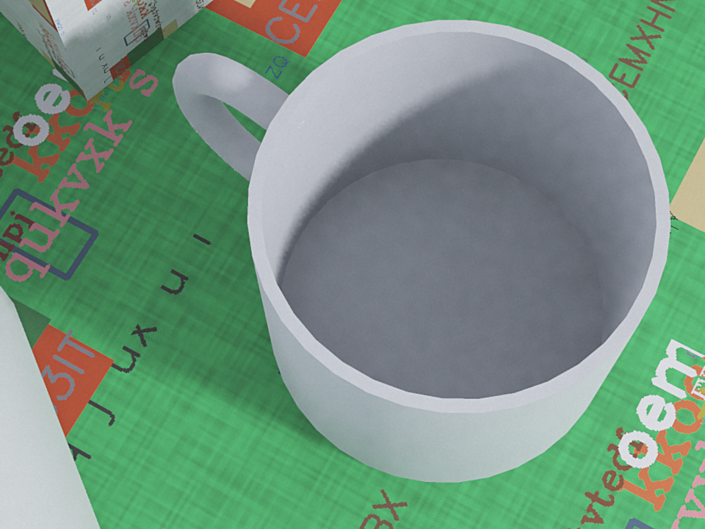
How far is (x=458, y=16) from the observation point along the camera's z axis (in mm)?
409

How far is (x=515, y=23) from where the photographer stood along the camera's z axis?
40.8cm

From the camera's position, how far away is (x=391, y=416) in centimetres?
30.6

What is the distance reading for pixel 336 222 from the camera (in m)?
0.384

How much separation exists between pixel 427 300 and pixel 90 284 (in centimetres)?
9.1

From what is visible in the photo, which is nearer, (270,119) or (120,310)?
(270,119)

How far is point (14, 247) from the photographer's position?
1.269ft

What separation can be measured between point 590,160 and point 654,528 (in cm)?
9.5

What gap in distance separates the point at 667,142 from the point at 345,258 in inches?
3.79

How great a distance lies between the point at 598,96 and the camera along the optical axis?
1.050 feet

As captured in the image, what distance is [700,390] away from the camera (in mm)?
372

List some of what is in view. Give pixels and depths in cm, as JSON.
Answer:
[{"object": "mug", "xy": [442, 237], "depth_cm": 38.2}]

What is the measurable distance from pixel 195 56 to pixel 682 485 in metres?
0.163

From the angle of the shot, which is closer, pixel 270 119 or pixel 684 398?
pixel 270 119

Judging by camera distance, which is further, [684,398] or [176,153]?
[176,153]

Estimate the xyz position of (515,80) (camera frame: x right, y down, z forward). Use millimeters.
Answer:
(39, -44, 339)

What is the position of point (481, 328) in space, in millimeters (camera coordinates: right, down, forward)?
(34, 17, 374)

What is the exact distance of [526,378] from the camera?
0.369 meters
